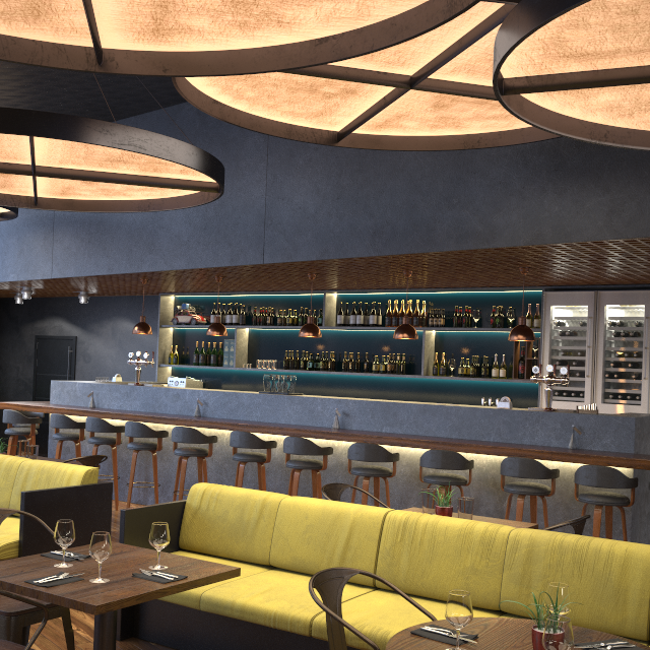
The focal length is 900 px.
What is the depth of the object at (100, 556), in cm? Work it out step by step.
Endpoints: (100, 531), (100, 583)
Real size ≈ 22.9 cm
Size in pixels = 583 − 531 = 52 px
Depth = focal length × real size / size in pixels = 900 × 22.9 / 52 = 396.3 cm
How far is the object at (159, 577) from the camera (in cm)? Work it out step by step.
Endpoints: (132, 574), (187, 577)
Real size ≈ 24.6 cm
Size in pixels = √((187 − 132)² + (577 − 574)²) = 55 px
Depth = focal length × real size / size in pixels = 900 × 24.6 / 55 = 402.5 cm
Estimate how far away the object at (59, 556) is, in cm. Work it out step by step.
Endpoints: (41, 554), (89, 559)
Real size ≈ 23.3 cm
Size in pixels = √((89 − 41)² + (559 − 554)²) = 48 px
Depth = focal length × real size / size in pixels = 900 × 23.3 / 48 = 436.9 cm
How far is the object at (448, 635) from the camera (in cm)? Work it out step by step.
Endpoints: (415, 628), (474, 642)
Real size ≈ 22.1 cm
Size in pixels = √((474 − 415)² + (642 − 628)²) = 61 px
Depth = focal length × real size / size in pixels = 900 × 22.1 / 61 = 326.1 cm
